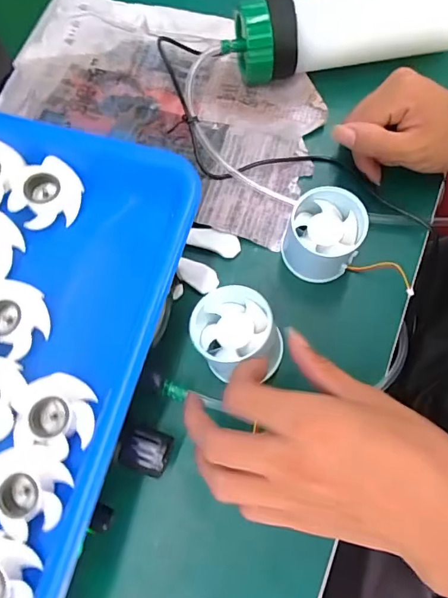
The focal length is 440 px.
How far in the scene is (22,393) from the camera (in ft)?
0.798

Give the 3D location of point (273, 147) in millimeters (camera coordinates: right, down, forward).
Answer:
(41, -127, 364)

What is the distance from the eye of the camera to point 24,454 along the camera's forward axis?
0.232 metres

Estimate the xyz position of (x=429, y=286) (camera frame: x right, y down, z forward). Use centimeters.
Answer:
(20.2, -1.3, 43.0)

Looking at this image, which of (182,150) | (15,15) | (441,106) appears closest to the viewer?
(441,106)

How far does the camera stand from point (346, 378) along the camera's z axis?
0.243 metres

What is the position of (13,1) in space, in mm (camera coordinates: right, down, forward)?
(-758, -1073, 1570)

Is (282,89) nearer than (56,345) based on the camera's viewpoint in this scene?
No

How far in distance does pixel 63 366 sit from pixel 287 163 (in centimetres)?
23.3

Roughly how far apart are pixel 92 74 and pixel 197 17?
0.110 meters

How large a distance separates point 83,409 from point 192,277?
0.132 meters

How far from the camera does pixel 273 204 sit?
13.72 inches

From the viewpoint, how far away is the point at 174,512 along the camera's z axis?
11.79 inches

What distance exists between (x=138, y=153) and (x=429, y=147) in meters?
0.198

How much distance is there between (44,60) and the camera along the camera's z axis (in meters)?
0.381

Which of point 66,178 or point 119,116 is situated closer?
point 66,178

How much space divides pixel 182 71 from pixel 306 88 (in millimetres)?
111

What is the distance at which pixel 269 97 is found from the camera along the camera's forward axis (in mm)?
376

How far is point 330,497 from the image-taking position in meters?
0.206

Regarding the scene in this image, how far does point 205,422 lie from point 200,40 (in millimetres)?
338

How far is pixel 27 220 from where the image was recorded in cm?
27.7

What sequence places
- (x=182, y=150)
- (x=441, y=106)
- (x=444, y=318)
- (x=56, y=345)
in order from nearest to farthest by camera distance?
1. (x=56, y=345)
2. (x=441, y=106)
3. (x=182, y=150)
4. (x=444, y=318)

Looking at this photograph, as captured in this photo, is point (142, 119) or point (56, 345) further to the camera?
point (142, 119)
